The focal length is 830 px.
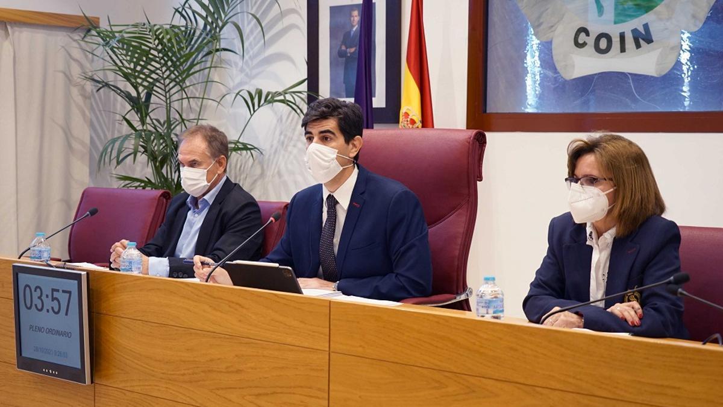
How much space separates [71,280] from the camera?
7.92ft

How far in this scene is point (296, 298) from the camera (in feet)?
6.72

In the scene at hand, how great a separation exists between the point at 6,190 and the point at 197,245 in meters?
1.97

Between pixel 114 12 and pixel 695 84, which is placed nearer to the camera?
pixel 695 84

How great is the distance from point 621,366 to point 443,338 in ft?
1.29

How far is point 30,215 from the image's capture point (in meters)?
4.84

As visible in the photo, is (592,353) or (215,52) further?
(215,52)

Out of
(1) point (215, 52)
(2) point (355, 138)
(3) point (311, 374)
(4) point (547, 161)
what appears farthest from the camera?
(1) point (215, 52)

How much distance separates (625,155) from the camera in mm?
2354

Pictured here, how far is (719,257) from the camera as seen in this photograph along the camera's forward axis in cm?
232

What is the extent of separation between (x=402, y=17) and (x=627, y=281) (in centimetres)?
213

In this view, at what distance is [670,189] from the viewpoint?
3.41 m

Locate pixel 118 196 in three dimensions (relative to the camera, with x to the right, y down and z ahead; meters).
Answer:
(-1.09, -0.03, 3.71)

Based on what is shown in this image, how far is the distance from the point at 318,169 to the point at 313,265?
1.12 ft

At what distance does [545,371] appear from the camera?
1.67 metres

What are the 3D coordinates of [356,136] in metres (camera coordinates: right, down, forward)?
(-0.02, -0.24, 2.98)

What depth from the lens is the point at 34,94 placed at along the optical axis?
482 centimetres

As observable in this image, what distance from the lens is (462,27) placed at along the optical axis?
12.7 ft

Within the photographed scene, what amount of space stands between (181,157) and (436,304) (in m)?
1.27

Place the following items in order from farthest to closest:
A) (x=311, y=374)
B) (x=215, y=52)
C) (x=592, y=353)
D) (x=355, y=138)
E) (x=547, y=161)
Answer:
(x=215, y=52), (x=547, y=161), (x=355, y=138), (x=311, y=374), (x=592, y=353)

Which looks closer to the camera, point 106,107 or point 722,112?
point 722,112

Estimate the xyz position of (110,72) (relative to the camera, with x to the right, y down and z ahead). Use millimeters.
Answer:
(-1545, -805, 5098)

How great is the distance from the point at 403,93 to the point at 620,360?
242cm
